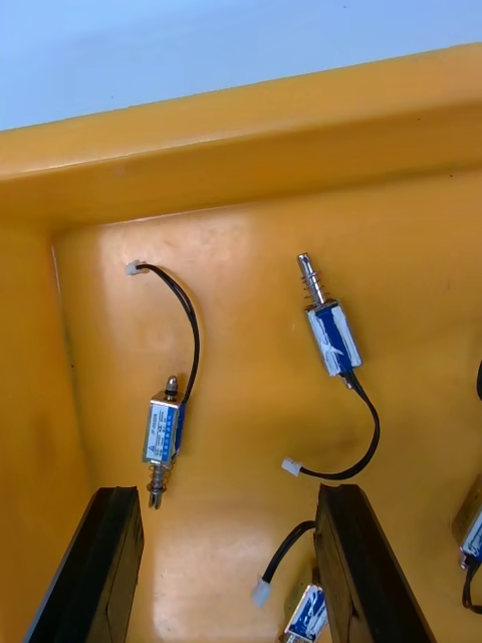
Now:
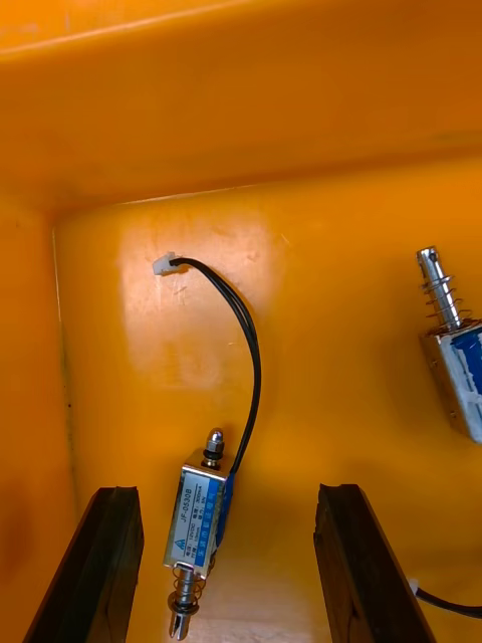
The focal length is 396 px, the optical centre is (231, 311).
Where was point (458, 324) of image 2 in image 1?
[322, 302]
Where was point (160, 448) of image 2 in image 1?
[136, 392]
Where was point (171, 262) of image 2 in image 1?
[137, 267]
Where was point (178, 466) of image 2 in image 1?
[147, 400]
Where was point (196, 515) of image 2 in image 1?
[160, 430]
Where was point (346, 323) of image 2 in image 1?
[256, 303]
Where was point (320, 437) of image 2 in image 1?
[241, 379]
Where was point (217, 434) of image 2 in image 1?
[173, 379]
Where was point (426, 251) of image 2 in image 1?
[301, 256]
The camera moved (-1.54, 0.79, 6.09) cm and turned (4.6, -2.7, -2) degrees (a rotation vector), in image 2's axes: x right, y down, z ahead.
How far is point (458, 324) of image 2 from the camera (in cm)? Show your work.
In image 1: (322, 302)
Lens distortion: small
With the camera's turn undone = (322, 302) rotated by (-4.6, 2.7, 2) degrees = (342, 337)
Disparity in x = 342 - 458 = -116 px
Pixels from centre = 342 - 231 = 111 px
Depth = (focal length · move right - pixels from centre · move ahead) / disparity = (396 · (-1.54) - 111 · 6.09) / (-116) = (-609.84 - 675.99) / (-116) = -1285.83 / (-116) = 11.1 cm
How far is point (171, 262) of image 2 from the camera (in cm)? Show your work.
In image 1: (137, 267)
Lens distortion: small
With the camera's turn undone = (137, 267) rotated by (-4.6, 2.7, 2) degrees = (158, 296)
Disparity in y = 296 - 262 = 34 px
Pixels from centre = 296 - 311 = -15 px
Depth = (focal length · move down - pixels from centre · move ahead) / disparity = (396 · 0.79 - (-15) · 6.09) / 34 = (312.84 - (-91.35)) / 34 = 404.19 / 34 = 11.9 cm
